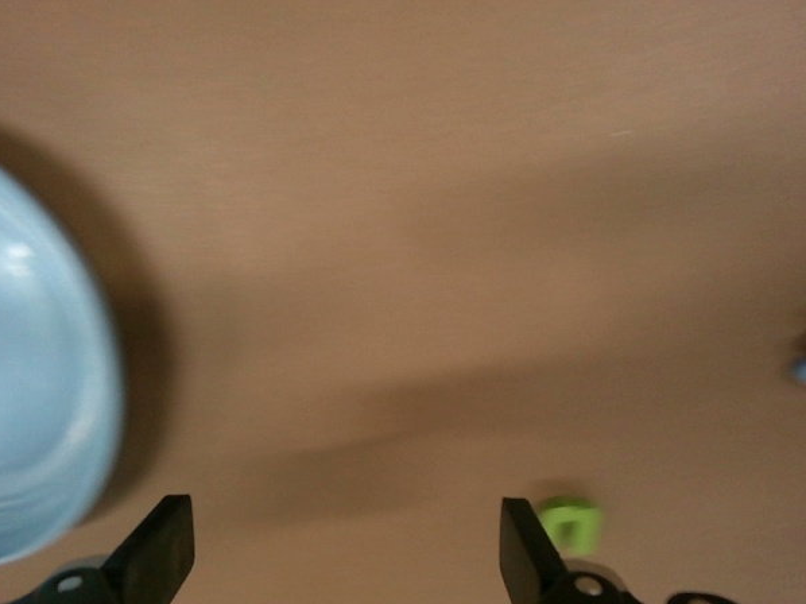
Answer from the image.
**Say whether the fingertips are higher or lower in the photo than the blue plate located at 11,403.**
lower

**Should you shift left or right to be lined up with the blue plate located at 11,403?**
left

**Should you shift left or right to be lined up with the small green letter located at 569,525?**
right

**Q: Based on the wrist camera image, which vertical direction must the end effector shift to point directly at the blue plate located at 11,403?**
up

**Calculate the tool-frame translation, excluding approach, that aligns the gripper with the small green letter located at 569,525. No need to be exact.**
right: 9 cm, down: 3 cm

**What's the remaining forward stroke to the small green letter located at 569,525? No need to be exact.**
~6 cm

